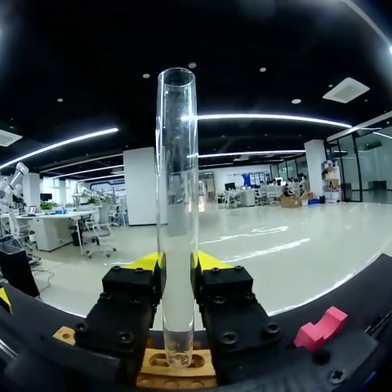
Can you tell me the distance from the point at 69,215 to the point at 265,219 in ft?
14.685

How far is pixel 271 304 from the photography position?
122.5 cm

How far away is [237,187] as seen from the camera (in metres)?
6.082

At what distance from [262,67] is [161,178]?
3.400 m

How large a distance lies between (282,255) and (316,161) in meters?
4.981

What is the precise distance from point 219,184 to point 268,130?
2491 mm

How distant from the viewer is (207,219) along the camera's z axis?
16.179 ft

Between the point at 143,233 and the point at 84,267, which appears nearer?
the point at 84,267

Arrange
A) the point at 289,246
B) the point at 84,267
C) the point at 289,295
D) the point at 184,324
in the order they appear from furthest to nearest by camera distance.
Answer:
the point at 289,246, the point at 84,267, the point at 289,295, the point at 184,324

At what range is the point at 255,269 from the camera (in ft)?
6.439

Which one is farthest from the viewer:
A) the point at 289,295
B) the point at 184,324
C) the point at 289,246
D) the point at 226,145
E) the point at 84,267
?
the point at 226,145

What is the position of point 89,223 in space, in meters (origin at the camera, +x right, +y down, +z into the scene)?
(-1.961, 0.528, 2.739)

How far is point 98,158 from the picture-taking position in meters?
5.041

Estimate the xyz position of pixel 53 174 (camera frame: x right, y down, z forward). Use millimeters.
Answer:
(-5541, -805, 5018)

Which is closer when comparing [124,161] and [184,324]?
[184,324]

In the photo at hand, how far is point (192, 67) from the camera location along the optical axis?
2.383m

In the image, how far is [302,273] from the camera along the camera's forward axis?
1600 millimetres

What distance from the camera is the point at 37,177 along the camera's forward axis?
456.7cm

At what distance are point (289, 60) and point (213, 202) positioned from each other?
4.935 m

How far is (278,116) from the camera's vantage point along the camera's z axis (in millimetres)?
3623

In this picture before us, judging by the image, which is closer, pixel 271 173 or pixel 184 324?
pixel 184 324

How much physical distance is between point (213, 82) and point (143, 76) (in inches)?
51.56

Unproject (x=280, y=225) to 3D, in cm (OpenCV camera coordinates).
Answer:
(195.6, 69.5, 361.3)
